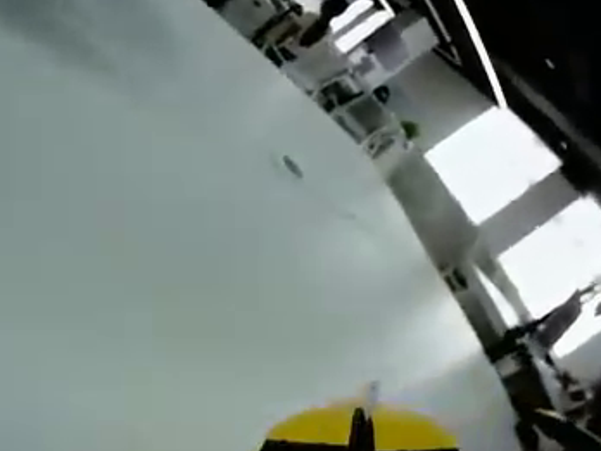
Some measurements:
[INFO] camera range to pixel (270, 107): 0.692 meters.
[INFO] camera range to pixel (94, 432): 0.133 meters.
[INFO] camera range to pixel (177, 313): 0.227 meters.
